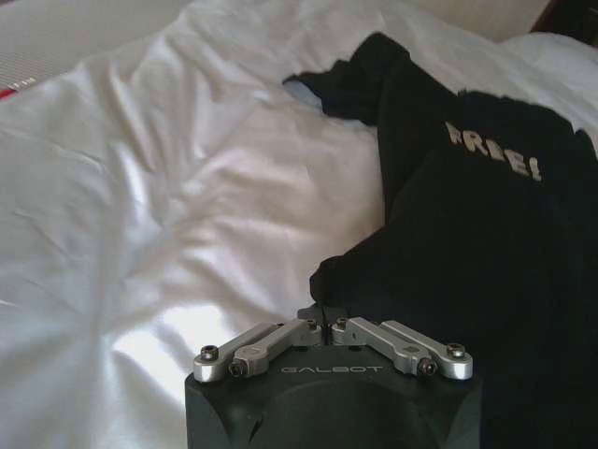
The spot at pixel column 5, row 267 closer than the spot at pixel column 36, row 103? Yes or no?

Yes.

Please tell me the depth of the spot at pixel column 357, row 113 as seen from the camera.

Around 18.8 in.

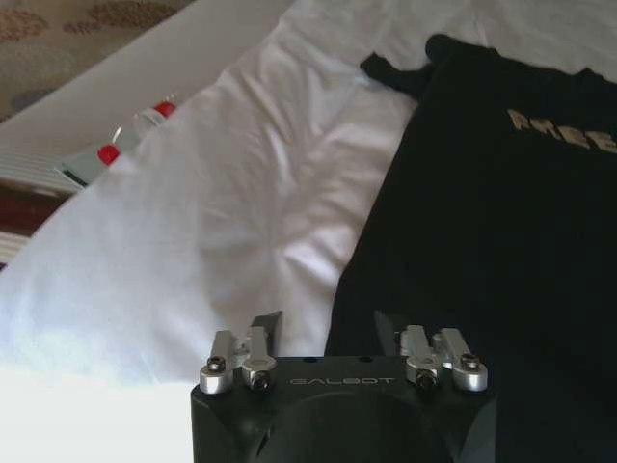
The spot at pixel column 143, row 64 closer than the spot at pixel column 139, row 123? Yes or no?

No.

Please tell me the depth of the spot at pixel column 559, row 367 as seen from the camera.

Around 10.8 in.

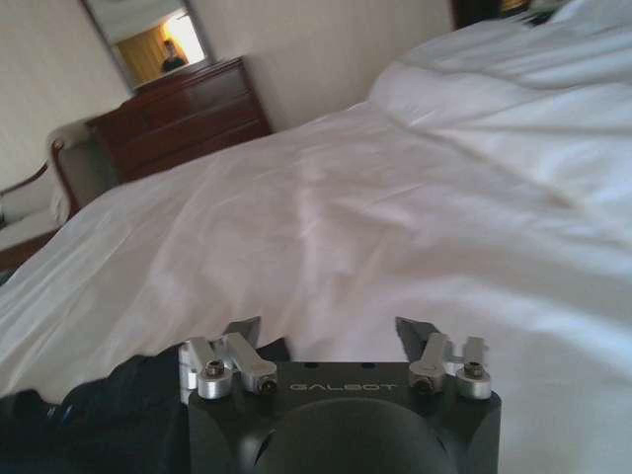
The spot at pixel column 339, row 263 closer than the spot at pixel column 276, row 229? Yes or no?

Yes.

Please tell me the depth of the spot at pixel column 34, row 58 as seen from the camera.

Around 109.2 in.

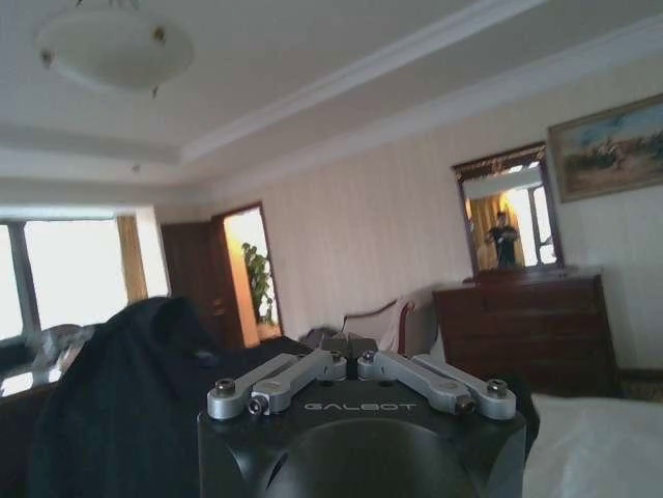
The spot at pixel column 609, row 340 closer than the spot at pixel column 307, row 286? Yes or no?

Yes.

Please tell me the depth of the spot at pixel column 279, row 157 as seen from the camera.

Around 176.6 in.

